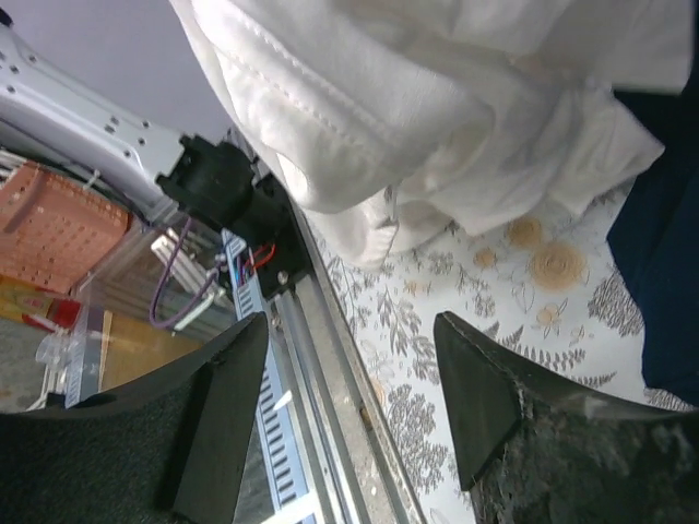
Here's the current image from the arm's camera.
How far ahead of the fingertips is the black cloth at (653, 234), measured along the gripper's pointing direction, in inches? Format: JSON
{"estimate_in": 4.6}

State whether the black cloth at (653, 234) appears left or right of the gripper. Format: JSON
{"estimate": "right"}

